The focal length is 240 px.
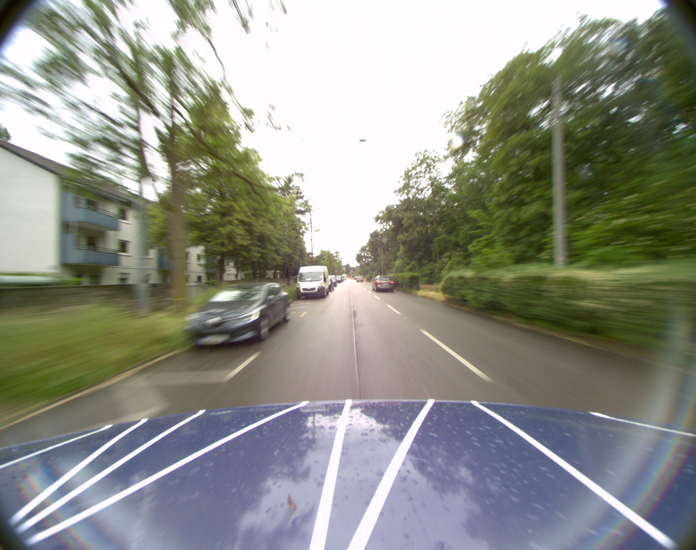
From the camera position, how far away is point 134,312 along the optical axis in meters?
9.37

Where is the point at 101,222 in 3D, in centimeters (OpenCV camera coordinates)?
(-1758, -390, 1730)

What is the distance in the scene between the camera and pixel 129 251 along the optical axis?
831 inches

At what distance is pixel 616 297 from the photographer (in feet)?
15.4

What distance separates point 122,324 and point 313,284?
12.6 metres

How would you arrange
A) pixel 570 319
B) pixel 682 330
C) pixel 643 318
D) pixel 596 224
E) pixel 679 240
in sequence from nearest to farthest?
pixel 682 330 < pixel 643 318 < pixel 570 319 < pixel 679 240 < pixel 596 224

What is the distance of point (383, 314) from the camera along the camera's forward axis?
33.2 feet

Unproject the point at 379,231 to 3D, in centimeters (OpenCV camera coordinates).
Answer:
(923, -1434, 7555)

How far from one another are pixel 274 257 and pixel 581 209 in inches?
870

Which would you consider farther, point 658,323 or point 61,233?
point 61,233

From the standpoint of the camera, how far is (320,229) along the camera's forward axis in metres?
34.2

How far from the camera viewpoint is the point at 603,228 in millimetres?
10783

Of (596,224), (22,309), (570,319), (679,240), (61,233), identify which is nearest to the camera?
(570,319)

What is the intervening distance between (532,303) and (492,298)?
183cm

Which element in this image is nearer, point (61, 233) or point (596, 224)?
point (596, 224)

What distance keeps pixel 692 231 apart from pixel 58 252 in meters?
31.5

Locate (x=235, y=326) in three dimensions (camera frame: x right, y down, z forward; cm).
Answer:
(-255, 110, 549)

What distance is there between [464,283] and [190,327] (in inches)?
398

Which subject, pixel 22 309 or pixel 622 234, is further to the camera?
pixel 622 234

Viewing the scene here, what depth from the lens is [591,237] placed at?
10829 millimetres

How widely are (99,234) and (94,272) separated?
120 inches

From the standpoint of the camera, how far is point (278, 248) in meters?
24.8

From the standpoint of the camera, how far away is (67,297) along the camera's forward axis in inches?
281
